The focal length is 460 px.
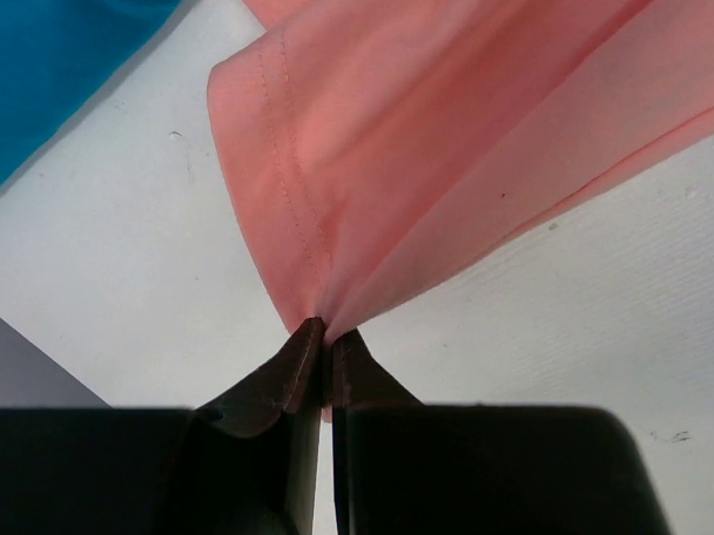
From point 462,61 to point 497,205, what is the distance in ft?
0.159

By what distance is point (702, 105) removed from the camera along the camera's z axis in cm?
14.6

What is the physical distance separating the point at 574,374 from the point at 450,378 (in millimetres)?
57

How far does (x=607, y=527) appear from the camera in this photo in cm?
2.9

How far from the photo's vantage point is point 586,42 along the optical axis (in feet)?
0.466

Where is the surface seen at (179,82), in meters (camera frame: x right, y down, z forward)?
(-0.070, -0.073, 0.179)

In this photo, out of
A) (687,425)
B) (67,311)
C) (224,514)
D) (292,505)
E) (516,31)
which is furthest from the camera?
(67,311)

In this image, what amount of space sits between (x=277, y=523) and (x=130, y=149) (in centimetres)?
18.5

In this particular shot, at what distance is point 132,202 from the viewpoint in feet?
0.700

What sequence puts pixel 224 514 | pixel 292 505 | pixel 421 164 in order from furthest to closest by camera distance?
pixel 421 164 > pixel 292 505 > pixel 224 514

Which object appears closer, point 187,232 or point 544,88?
point 544,88

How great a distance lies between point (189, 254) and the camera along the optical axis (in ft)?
0.729

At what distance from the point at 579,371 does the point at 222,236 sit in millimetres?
176

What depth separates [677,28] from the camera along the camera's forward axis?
135mm

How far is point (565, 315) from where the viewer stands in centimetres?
19.7

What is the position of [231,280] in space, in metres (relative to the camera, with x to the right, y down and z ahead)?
(-0.062, 0.007, 0.225)

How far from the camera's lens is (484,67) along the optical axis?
0.150 m

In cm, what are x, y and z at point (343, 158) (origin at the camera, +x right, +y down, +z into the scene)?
(-0.5, -4.1, 17.3)

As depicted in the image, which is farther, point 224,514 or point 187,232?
point 187,232

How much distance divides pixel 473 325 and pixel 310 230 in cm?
8.6

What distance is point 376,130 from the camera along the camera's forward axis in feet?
0.545

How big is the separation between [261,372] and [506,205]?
105 mm

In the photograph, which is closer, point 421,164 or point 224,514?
point 224,514
